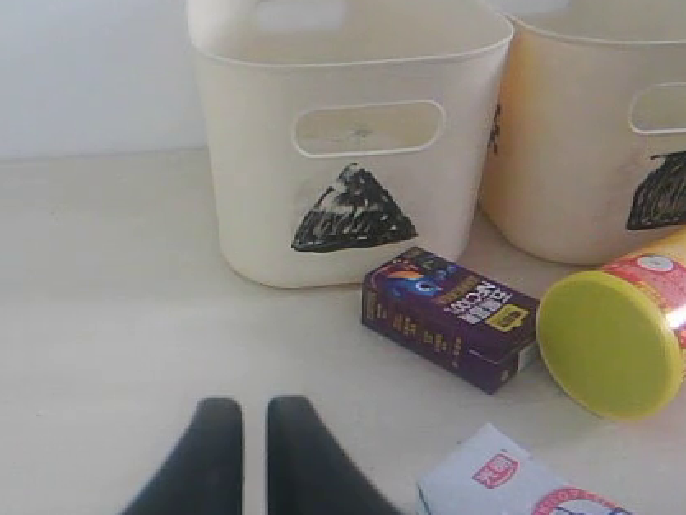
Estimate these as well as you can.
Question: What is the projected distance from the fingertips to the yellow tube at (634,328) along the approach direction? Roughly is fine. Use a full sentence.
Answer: Looking down the gripper's axis, the fingertips are behind the yellow tube at (634,328) by 8 in.

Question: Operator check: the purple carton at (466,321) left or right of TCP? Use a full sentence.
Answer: To center on the purple carton at (466,321), the arm must translate right.

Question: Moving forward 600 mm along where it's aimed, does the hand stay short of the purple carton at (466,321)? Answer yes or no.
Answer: No.

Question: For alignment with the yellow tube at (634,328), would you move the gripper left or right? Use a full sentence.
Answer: The lateral correction needed for the yellow tube at (634,328) is to the right.

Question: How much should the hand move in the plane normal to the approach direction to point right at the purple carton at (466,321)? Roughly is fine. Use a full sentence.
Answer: The alignment correction needed for the purple carton at (466,321) in the end effector's frame is 4 in to the right and 4 in down.

